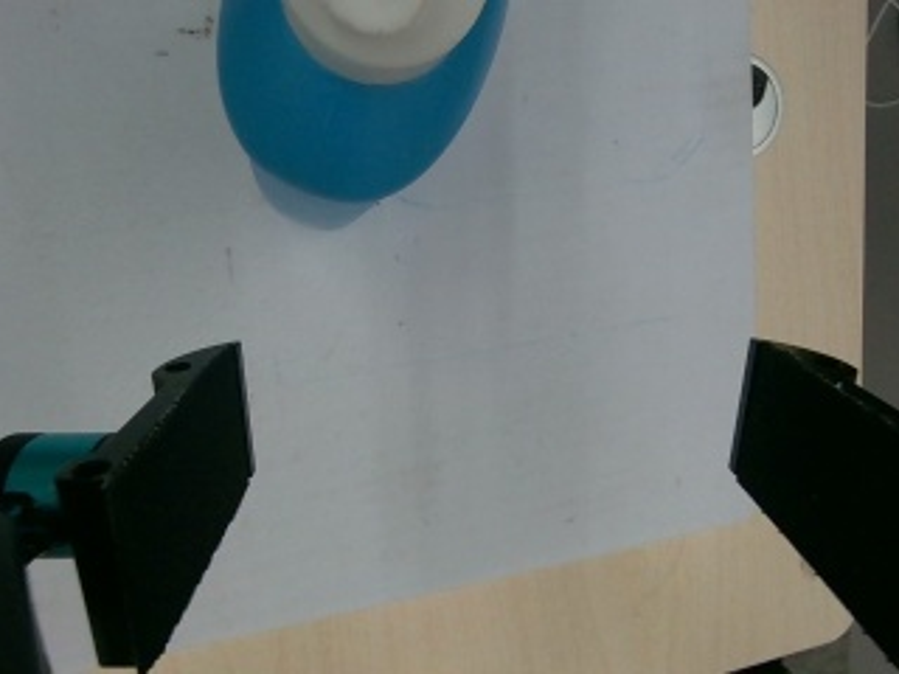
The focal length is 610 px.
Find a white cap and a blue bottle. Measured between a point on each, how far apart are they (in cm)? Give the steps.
White cap: pixel (380, 40), depth: about 9.9 cm
Blue bottle: pixel (346, 133), depth: about 11.0 cm
Difference across the image: about 1.3 cm
Depth difference = 11.0 - 9.9 = 1.1 cm
Straight-line distance = sqrt(difference across the image^2 + depth difference^2) = sqrt(1.3^2 + 1.1^2) = 1.7 cm
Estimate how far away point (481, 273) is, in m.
0.29
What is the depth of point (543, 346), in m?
0.31
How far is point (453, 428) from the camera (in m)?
0.30
